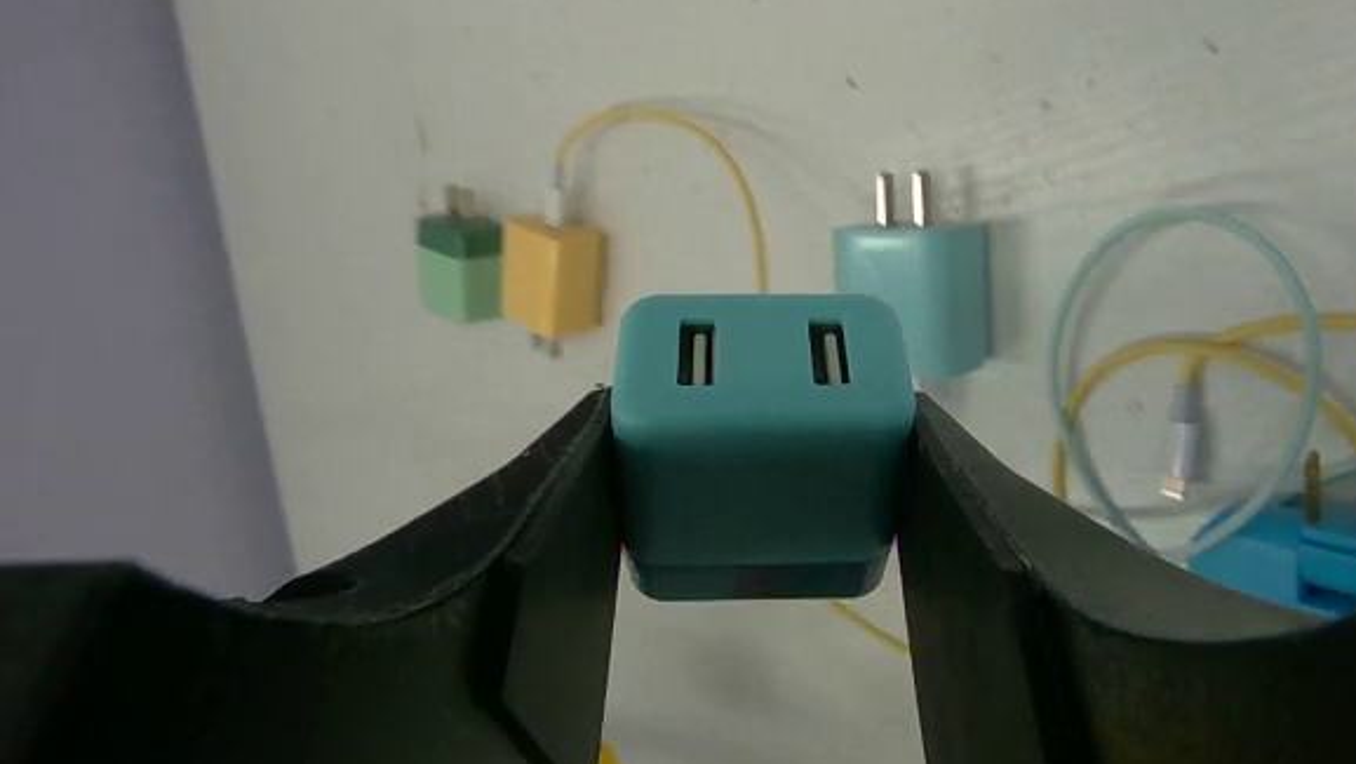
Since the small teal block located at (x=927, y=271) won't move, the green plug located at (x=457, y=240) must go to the right in the image to meet it.
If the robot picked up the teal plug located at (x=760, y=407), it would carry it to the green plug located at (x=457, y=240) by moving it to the left in the frame.
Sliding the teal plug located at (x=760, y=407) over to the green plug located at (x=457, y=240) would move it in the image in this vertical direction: up.
